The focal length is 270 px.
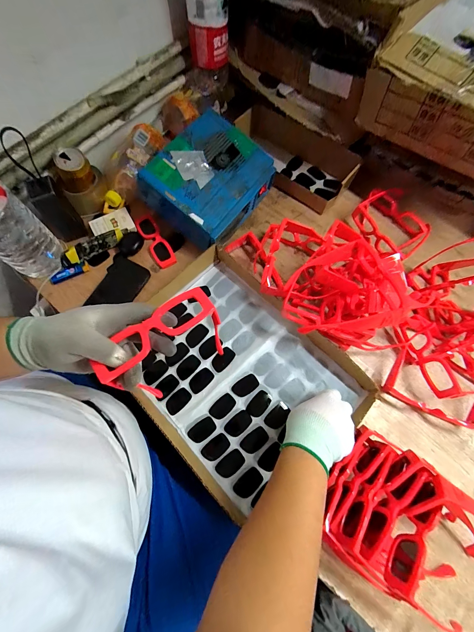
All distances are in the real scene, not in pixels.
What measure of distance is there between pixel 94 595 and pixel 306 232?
1.918 feet

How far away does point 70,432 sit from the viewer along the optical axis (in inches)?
11.49

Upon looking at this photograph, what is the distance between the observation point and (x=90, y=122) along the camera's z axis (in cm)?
56.3

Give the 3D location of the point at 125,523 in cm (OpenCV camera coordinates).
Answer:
(-12.8, 23.8, 29.7)

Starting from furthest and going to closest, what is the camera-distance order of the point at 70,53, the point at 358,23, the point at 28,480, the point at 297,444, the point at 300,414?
the point at 358,23 > the point at 70,53 > the point at 300,414 > the point at 297,444 > the point at 28,480

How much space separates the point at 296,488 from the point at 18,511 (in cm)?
27.0

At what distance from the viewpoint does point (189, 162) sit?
1.756 feet

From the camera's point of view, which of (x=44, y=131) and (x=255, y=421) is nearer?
(x=255, y=421)

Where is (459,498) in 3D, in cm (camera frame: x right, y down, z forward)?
(28.5, 23.5, 35.0)

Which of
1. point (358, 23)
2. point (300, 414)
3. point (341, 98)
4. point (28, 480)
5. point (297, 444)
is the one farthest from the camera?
point (341, 98)

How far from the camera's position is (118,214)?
0.60 meters

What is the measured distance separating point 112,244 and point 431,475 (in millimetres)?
701

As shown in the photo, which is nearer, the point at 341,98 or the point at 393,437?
the point at 393,437

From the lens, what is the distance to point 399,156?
65.6 cm

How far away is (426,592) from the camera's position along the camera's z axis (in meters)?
0.41

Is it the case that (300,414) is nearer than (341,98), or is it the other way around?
(300,414)

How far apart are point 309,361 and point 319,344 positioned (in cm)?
4.2

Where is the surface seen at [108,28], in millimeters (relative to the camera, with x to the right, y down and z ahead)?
(-228, -508, 482)

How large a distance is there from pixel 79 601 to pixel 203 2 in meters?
0.90

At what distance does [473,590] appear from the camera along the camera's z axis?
0.41 m

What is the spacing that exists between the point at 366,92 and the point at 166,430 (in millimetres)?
714

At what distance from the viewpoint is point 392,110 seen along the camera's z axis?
0.51 meters

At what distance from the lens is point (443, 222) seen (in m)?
0.66
